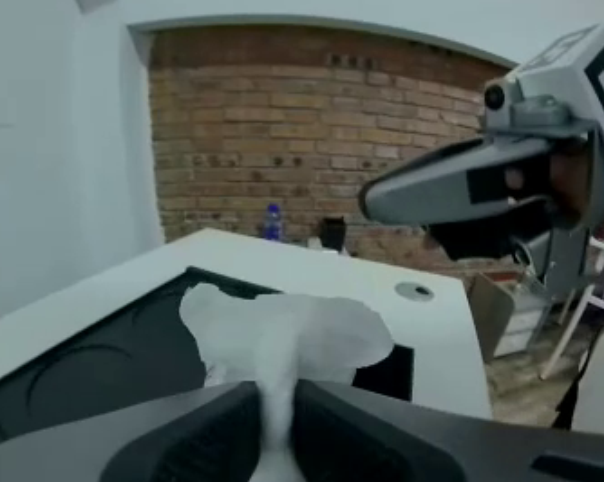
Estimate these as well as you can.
[INFO] pixel (216, 56) depth: 100 cm
[INFO] the open black box at (107, 367) depth: 17 cm
[INFO] pixel (447, 320) depth: 41 cm
[INFO] pixel (349, 44) depth: 107 cm
[INFO] pixel (389, 60) depth: 112 cm
[INFO] pixel (203, 37) depth: 96 cm
[INFO] Euclidean pixel (349, 44)–the open black box at (107, 367): 138 cm
[INFO] pixel (228, 183) distance from viewpoint: 119 cm
